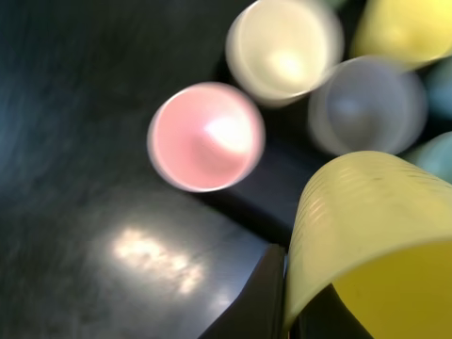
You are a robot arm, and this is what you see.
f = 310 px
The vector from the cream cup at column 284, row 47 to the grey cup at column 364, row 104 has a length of 75 mm.
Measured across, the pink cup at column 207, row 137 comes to 80 mm.
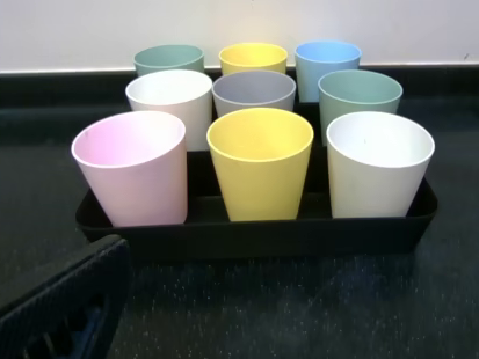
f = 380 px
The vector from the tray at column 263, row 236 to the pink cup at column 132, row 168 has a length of 99 mm.
